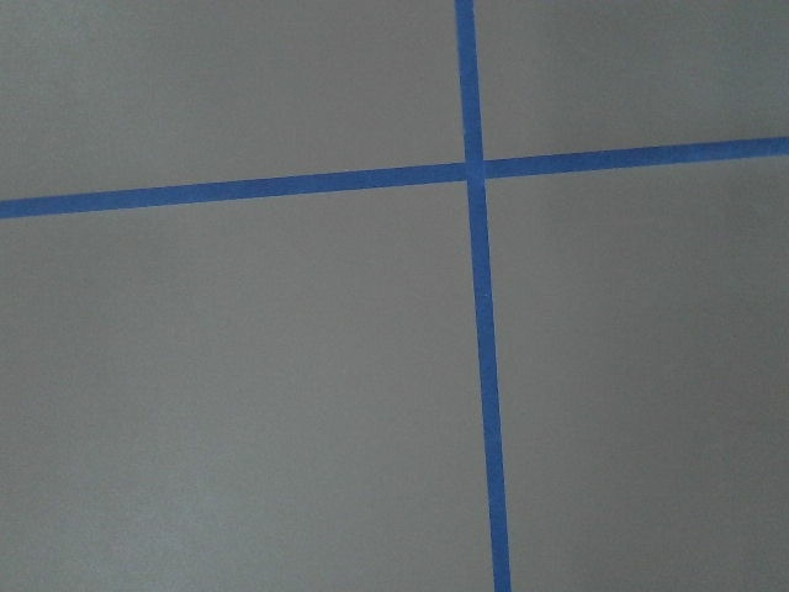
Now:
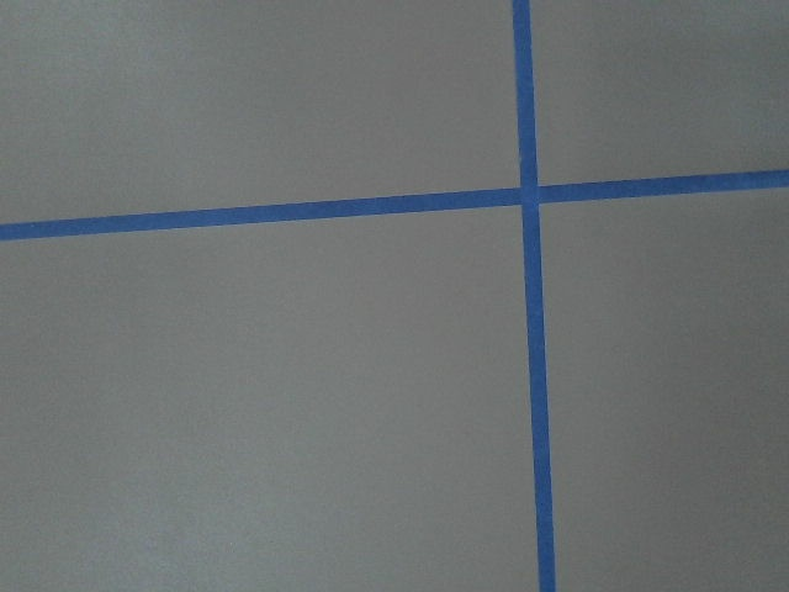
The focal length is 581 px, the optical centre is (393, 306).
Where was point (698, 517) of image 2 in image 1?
[654, 502]
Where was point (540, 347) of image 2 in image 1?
[490, 330]
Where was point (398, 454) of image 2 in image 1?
[344, 447]
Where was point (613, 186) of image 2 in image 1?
[561, 160]
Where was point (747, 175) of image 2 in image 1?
[699, 147]
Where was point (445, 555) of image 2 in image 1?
[396, 550]
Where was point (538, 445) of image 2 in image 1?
[489, 433]
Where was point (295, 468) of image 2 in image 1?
[235, 464]
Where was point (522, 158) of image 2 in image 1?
[466, 131]
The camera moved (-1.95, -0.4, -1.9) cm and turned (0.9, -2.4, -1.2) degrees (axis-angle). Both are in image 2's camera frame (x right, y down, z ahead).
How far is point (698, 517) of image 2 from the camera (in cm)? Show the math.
In image 1: (654, 502)
Lens distortion: small
With the camera's turn undone = (654, 502) rotated by (-0.9, 2.4, 1.2) degrees = (681, 522)
Parallax in x = 681 − 698 = -17 px
Pixels from centre = 681 − 393 = 288 px
Depth = (focal length × move right − pixels from centre × move ahead) ÷ parallax = (581 × (-1.95) − 288 × (-1.9)) ÷ (-17) = (-1132.95 − (-547.2)) ÷ (-17) = -585.75 ÷ (-17) = 34.5 cm
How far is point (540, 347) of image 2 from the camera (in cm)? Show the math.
In image 1: (490, 330)
Lens distortion: small
With the camera's turn undone = (490, 330) rotated by (-0.9, 2.4, 1.2) degrees = (515, 342)
Parallax in x = 515 − 540 = -25 px
Pixels from centre = 515 − 393 = 122 px
Depth = (focal length × move right − pixels from centre × move ahead) ÷ parallax = (581 × (-1.95) − 122 × (-1.9)) ÷ (-25) = (-1132.95 − (-231.8)) ÷ (-25) = -901.15 ÷ (-25) = 36.0 cm
